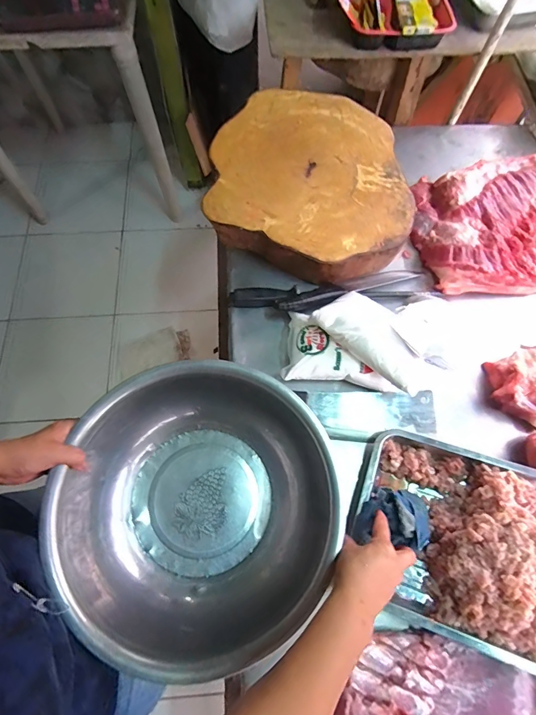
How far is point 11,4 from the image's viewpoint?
0.896 meters

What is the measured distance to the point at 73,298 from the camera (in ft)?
4.877

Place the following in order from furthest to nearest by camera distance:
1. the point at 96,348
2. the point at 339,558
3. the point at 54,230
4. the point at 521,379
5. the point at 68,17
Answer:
the point at 54,230 → the point at 96,348 → the point at 68,17 → the point at 521,379 → the point at 339,558

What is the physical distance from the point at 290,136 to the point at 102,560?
2.672 feet

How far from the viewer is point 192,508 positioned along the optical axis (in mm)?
602

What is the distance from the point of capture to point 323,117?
79.3cm

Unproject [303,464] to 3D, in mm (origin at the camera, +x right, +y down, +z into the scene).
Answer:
(55, 166, 595)

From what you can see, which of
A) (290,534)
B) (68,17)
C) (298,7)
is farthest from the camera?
(68,17)

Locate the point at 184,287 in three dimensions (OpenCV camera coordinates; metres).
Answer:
(-0.322, -0.269, 1.469)

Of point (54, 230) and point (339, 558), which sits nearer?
point (339, 558)

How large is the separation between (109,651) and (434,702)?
1.360 ft

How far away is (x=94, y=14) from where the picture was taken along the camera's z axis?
0.931 metres

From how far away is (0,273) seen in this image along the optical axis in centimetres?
159.9

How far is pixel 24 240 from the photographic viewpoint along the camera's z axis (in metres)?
1.585

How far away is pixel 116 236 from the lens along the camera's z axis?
1571 mm

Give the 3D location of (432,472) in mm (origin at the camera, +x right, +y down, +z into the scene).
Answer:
(265, 185, 615)

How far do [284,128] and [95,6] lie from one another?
60.8 cm

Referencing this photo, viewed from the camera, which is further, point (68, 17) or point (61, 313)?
point (61, 313)

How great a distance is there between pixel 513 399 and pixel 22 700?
71.4 centimetres

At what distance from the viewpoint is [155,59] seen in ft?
4.035

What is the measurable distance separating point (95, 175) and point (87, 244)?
361mm

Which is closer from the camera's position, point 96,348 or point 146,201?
point 96,348

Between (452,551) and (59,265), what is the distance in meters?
1.654
